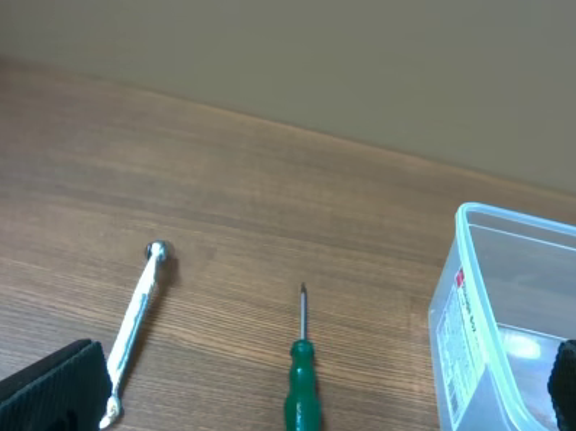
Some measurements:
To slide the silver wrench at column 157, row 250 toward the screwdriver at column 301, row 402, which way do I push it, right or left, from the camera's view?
right

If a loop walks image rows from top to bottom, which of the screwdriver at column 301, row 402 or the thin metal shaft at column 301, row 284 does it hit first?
the thin metal shaft

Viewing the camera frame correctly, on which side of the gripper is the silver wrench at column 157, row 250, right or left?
left

